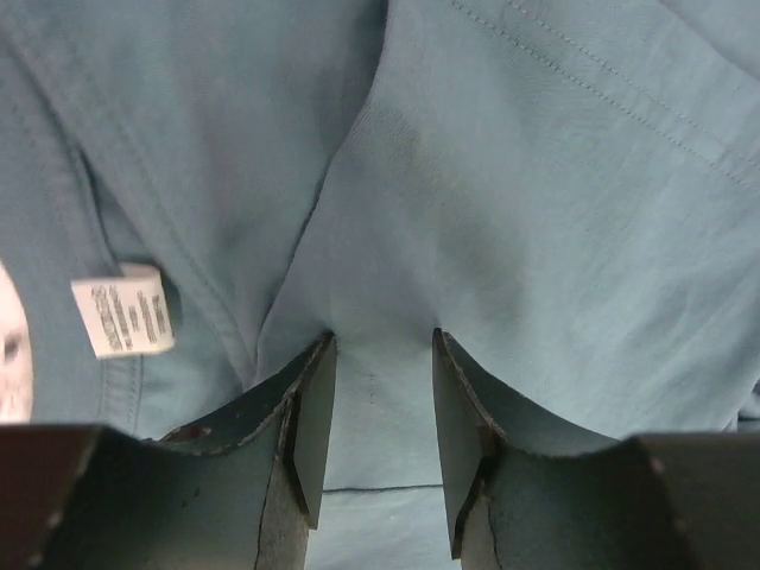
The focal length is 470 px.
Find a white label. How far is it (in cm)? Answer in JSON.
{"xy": [125, 315], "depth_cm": 12.8}
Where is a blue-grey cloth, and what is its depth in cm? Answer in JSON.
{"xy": [524, 177], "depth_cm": 14.0}
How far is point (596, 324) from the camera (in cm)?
17.5
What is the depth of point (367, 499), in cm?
18.3
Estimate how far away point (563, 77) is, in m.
0.131
